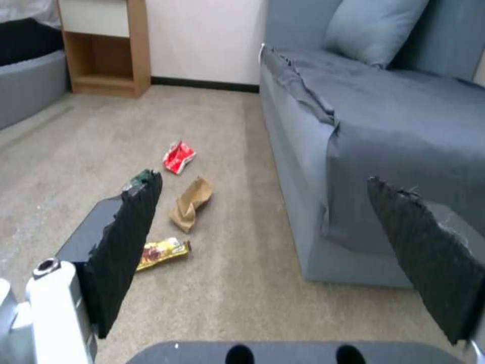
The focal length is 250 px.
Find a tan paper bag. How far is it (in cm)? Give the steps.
Position in the image: (191, 203)
Opposite edges: (176, 226), (205, 179)
Size in pixels = sqrt((205 - 176)^2 + (226 - 179)^2) = 55 px
Real size: about 16.4 cm
Depth = focal length * real size / size in pixels = 250 * 16.4 / 55 = 74.5 cm
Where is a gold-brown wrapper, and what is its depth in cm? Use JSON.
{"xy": [162, 251], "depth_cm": 62.8}
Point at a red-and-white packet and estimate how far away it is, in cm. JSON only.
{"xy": [178, 156], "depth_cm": 97.6}
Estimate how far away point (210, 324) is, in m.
0.508
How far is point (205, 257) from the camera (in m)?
0.642
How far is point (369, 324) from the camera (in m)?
0.537
